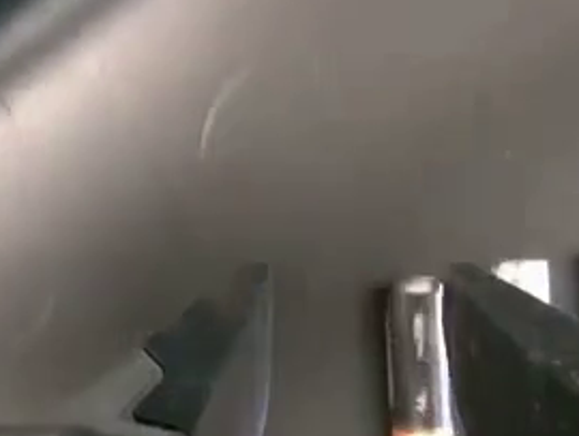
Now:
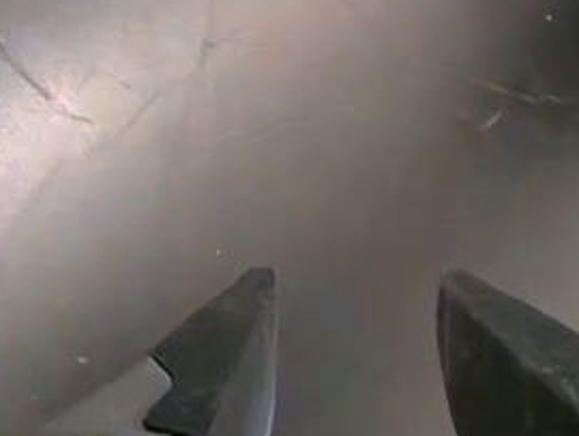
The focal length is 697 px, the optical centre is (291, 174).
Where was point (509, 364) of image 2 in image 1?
on the gripper
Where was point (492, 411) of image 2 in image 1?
on the gripper
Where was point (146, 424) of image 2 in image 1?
on the gripper
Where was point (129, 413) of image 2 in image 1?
on the gripper
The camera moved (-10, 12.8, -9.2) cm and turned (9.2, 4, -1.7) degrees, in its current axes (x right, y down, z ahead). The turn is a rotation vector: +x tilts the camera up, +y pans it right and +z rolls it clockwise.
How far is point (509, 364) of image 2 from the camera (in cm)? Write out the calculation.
In image 1: it moves with the camera, so can't triangulate
Depth ≈ 7.6 cm
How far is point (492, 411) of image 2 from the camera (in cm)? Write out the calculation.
In image 1: it moves with the camera, so can't triangulate
Depth ≈ 8.1 cm
